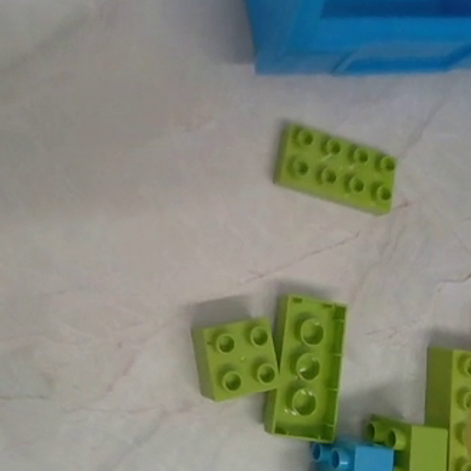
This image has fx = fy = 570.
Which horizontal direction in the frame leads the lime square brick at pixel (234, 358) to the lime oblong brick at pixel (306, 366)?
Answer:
right
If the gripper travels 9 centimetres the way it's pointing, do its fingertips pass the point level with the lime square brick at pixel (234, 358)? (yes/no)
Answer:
no
